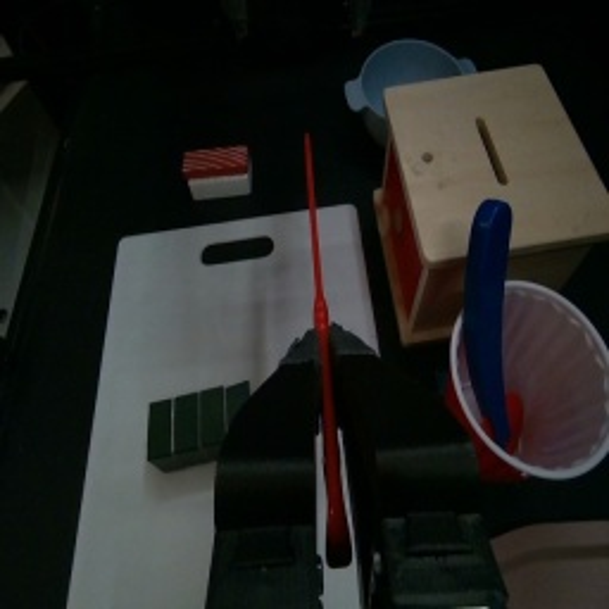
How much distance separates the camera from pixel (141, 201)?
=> Roughly 438 millimeters.
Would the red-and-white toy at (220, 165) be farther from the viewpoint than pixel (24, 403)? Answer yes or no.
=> yes
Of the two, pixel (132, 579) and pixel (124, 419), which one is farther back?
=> Pixel (124, 419) is farther.
